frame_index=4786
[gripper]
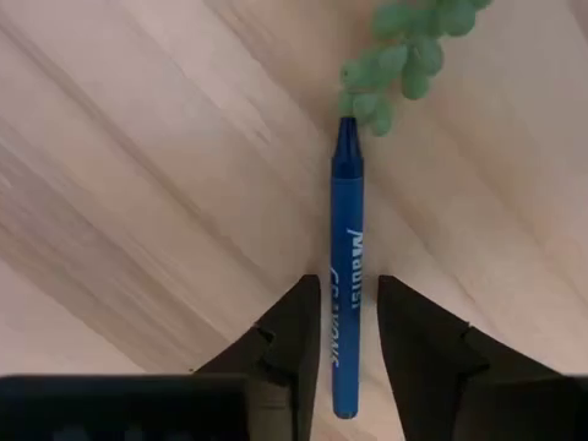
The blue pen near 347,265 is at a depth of ten centimetres.
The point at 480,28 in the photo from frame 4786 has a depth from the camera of eight centimetres.
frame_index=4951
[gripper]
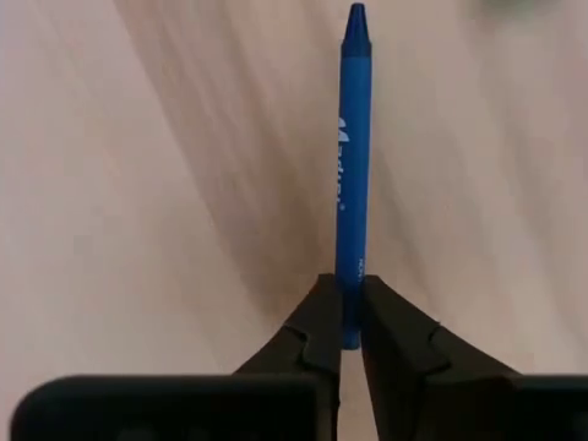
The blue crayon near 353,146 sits nine centimetres from the camera.
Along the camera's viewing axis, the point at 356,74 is nine centimetres out.
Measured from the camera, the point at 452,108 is eleven centimetres away.
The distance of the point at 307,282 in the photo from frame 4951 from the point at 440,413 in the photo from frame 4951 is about seven centimetres.
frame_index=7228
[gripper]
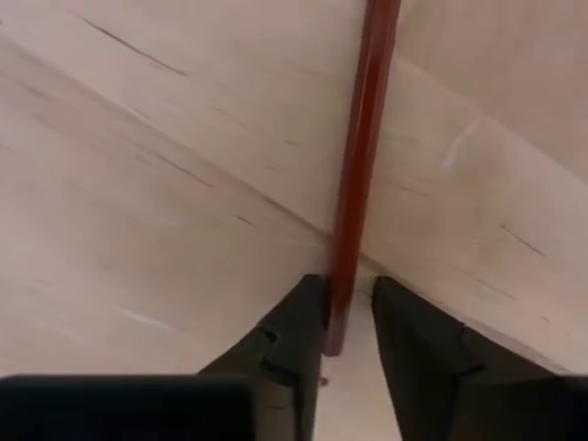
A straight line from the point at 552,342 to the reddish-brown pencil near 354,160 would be seven centimetres long.
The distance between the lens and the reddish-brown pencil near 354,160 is eight centimetres.
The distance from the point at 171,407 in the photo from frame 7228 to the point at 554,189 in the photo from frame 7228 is eight centimetres.
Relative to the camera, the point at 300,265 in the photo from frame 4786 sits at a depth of ten centimetres.
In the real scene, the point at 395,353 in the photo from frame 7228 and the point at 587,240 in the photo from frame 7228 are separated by five centimetres, point to point.
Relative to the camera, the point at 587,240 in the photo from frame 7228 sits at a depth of eight centimetres.
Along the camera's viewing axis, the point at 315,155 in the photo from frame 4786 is nine centimetres out.
